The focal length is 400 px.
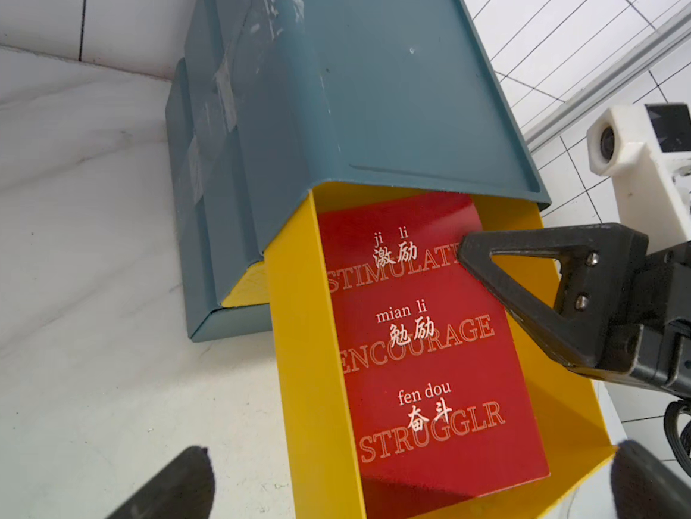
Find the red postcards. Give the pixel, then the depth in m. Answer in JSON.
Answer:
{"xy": [422, 342], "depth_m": 0.199}

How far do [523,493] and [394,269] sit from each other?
0.406ft

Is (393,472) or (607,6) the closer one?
(393,472)

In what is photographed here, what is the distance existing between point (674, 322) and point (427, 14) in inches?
9.39

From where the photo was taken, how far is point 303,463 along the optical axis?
0.588 feet

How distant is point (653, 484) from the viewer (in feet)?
0.24

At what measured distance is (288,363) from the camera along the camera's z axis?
18.9 cm

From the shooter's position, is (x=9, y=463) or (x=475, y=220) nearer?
(x=475, y=220)

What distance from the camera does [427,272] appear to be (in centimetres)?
20.6

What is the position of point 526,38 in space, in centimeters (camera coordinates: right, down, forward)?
(23.7, -27.0, 47.8)

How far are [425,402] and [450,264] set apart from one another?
0.213 ft

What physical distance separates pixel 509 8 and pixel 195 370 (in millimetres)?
477

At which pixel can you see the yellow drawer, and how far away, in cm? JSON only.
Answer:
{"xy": [305, 367], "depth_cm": 17.5}

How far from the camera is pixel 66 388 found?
28.7 centimetres

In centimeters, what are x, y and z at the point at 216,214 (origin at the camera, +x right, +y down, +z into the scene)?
(-7.9, -2.7, 26.6)

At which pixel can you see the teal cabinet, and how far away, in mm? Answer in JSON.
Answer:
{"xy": [368, 89], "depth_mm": 202}

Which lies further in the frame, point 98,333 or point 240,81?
point 98,333

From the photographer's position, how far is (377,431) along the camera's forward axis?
0.19 meters

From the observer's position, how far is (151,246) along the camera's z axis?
0.34 meters

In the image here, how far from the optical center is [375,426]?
0.635ft
